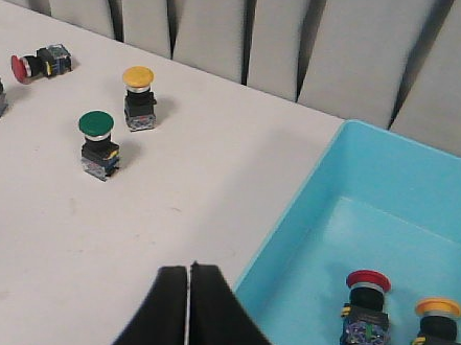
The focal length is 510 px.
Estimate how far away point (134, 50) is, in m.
0.794
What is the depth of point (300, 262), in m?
0.524
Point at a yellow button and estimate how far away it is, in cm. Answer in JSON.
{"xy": [138, 76], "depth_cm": 62.0}
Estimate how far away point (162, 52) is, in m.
0.788
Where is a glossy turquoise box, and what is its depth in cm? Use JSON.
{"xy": [389, 204], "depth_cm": 57.0}
